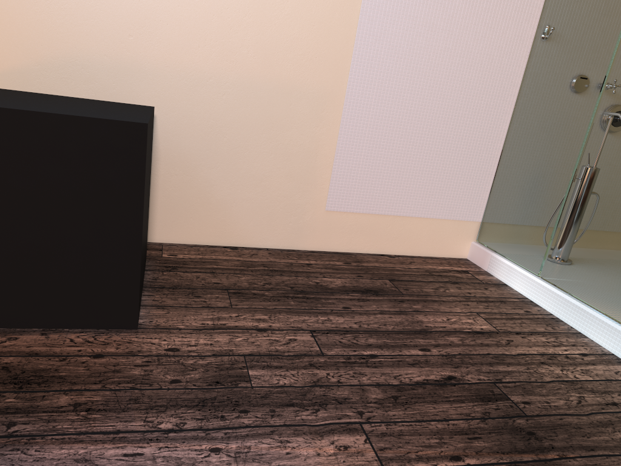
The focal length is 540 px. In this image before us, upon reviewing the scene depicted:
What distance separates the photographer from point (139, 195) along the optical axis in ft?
6.04

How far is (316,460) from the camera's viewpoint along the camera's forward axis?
4.85 ft

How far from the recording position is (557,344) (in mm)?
2433

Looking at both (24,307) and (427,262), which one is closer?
(24,307)

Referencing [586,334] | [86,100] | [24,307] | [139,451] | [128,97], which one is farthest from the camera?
[128,97]

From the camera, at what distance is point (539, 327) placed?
2598 millimetres

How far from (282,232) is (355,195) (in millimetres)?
490

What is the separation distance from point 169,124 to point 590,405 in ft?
7.64

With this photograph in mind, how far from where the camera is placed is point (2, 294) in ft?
6.11

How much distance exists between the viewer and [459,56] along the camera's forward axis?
10.1ft

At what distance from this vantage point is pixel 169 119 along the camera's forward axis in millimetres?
2831

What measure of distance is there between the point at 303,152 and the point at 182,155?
0.67m

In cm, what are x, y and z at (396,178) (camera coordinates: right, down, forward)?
(52, -46, 325)

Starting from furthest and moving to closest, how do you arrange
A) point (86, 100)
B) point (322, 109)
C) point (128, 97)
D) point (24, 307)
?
point (322, 109) → point (128, 97) → point (86, 100) → point (24, 307)

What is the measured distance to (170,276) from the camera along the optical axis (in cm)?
259

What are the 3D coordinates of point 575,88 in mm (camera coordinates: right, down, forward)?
(1373, -858, 2787)

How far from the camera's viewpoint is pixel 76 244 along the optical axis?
185 cm

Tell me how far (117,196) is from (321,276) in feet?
4.27

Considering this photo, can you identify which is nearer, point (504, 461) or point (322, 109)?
point (504, 461)

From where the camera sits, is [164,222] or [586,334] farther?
[164,222]

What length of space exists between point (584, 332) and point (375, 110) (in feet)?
5.27

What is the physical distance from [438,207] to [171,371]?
215cm

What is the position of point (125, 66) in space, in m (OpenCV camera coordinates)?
(-0.93, -0.94, 2.70)
